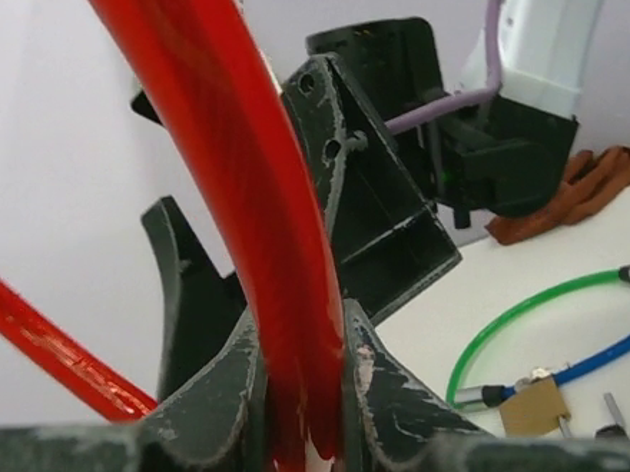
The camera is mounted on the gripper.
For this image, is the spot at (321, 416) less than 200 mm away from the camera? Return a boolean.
True
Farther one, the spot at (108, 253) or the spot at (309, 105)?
The spot at (108, 253)
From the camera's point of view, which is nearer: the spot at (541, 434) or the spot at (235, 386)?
The spot at (235, 386)
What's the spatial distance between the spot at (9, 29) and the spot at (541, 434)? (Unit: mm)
857 mm
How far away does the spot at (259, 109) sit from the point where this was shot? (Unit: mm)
78 mm
